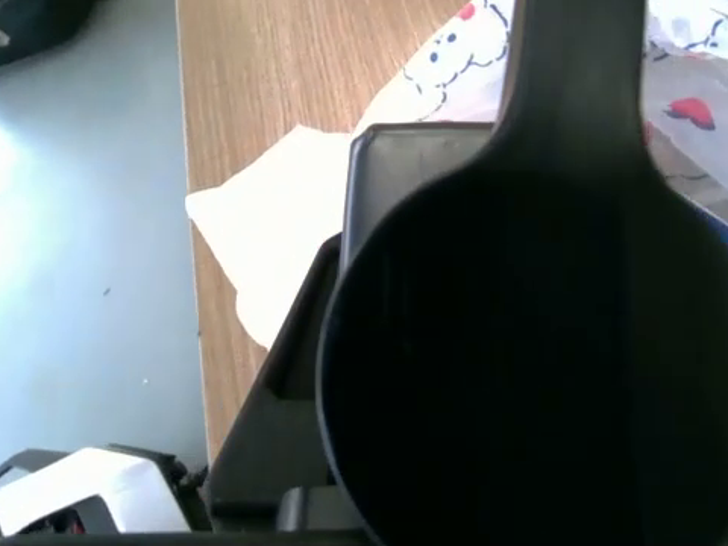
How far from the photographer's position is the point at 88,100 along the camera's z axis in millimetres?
1449

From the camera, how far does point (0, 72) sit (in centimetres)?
154.7

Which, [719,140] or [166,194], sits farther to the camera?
[166,194]

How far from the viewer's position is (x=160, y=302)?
46.29 inches

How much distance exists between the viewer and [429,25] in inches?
13.74

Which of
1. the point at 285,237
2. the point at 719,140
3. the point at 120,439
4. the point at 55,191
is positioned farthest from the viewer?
the point at 55,191

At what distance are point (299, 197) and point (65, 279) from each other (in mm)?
1243

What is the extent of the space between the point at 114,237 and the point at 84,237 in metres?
0.084

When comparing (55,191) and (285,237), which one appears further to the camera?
(55,191)

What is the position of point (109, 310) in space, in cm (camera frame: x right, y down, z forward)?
(-59.4, 8.6, 119.0)

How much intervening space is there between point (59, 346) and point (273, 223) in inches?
46.97

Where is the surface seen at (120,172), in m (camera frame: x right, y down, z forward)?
(-0.640, -0.267, 1.334)

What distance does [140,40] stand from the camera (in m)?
1.517

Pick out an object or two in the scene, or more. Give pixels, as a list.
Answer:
- box (393, 167)

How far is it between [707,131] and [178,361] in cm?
107.9

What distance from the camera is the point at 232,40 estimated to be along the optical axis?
0.383 m

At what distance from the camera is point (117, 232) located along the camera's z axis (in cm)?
126.4

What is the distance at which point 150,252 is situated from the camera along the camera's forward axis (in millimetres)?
1228
